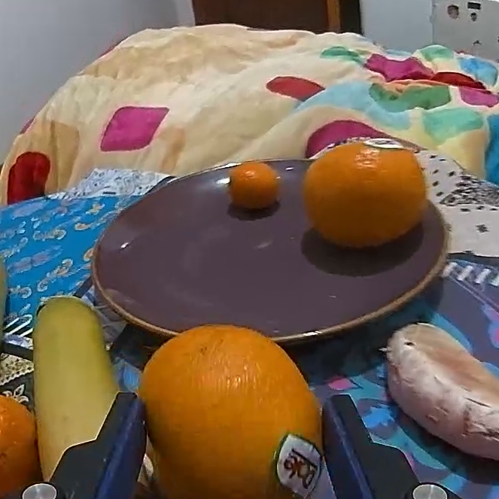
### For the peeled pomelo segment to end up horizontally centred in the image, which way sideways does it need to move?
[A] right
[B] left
B

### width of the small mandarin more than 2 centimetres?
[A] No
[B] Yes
B

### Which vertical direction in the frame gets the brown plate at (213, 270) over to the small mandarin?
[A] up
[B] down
A

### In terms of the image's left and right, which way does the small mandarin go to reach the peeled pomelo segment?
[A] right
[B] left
A

